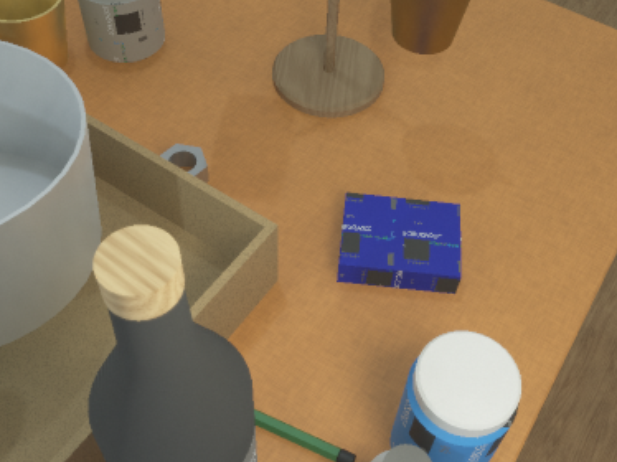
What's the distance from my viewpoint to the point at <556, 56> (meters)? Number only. 0.800
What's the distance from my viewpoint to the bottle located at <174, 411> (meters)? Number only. 0.330
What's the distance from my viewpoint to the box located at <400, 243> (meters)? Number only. 0.620
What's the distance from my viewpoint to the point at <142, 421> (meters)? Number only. 0.332
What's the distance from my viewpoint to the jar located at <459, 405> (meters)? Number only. 0.447
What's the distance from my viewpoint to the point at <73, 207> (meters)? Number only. 0.511
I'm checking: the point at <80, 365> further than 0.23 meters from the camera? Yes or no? Yes.
